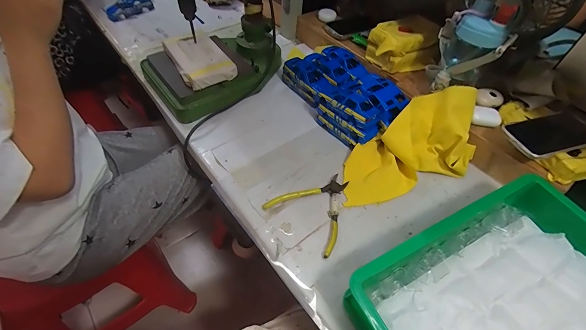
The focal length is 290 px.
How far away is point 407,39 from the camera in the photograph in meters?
0.607

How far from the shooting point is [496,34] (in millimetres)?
497

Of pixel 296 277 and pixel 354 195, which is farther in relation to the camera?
pixel 354 195

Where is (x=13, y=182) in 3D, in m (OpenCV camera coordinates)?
(-0.355, 0.022, 0.370)

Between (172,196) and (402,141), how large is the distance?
0.480 metres

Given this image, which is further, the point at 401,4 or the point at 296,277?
the point at 401,4

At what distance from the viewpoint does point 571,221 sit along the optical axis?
1.451ft

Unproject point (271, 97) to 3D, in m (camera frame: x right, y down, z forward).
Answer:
(-0.050, -0.158, 0.677)

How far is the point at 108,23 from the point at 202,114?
51.4 centimetres

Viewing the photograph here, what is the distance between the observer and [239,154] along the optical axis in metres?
0.558

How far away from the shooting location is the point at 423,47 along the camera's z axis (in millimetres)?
670

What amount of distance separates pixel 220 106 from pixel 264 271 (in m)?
0.757

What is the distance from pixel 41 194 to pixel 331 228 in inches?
16.87

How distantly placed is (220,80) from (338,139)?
27.6 cm

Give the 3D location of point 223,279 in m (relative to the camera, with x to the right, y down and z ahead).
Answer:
(-0.272, 0.451, 1.147)

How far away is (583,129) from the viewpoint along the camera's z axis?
60.8cm

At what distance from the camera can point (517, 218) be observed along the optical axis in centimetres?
45.4

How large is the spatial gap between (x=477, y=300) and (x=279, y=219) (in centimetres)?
28.9

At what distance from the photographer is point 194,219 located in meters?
1.250

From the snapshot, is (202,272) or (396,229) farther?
(202,272)

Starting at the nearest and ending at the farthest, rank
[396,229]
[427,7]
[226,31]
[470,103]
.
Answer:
[396,229] → [470,103] → [427,7] → [226,31]

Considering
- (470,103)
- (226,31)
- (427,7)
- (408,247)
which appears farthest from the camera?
(226,31)

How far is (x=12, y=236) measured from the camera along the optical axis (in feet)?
1.488
